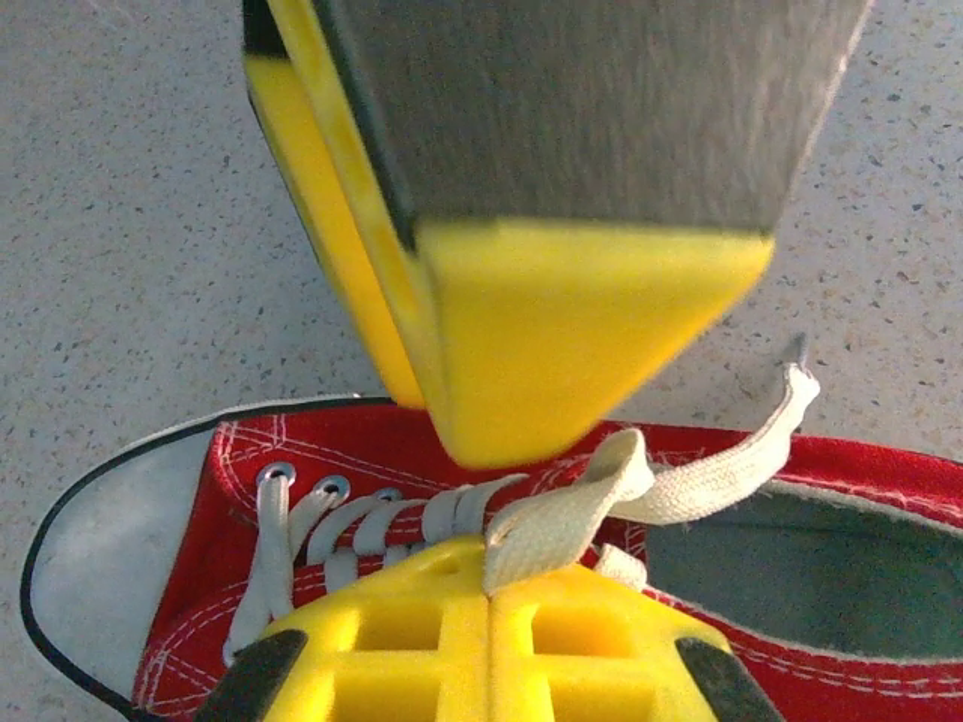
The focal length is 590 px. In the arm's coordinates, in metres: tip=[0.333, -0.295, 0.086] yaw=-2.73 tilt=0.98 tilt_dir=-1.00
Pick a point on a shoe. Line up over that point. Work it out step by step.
Shoe: pixel (828, 578)
Going straight down, the gripper lands at: (554, 613)
Offset right in the picture ≈ 0.056 m
Offset up in the picture ≈ 0.002 m
Picture right, in the arm's axes = (cos(yaw), sin(yaw)) = (cos(-2.73), sin(-2.73)) = (-0.916, -0.400)
Picture up, in the arm's axes = (-sin(yaw), cos(yaw)) = (0.400, -0.916)
Move = offset right × picture right + offset up × picture up = 0.056 × (-0.916, -0.400) + 0.002 × (0.400, -0.916) = (-0.050, -0.024) m
Goal = tip + move = (0.333, -0.295) + (-0.050, -0.024) = (0.283, -0.319) m
Distance to move = √((-0.050)² + (-0.024)²) = 0.055 m
Lined up to begin with (within 0.02 m)? 0.055 ≥ 0.02, so no
